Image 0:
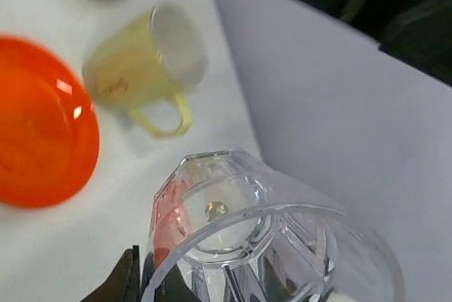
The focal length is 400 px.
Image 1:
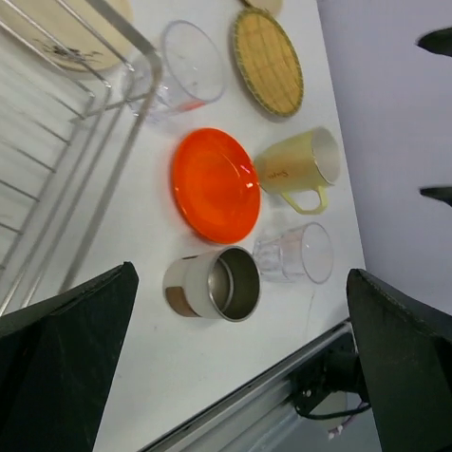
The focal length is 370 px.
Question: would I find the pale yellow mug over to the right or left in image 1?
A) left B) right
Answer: B

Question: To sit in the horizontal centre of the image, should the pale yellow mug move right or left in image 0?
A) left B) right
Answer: B

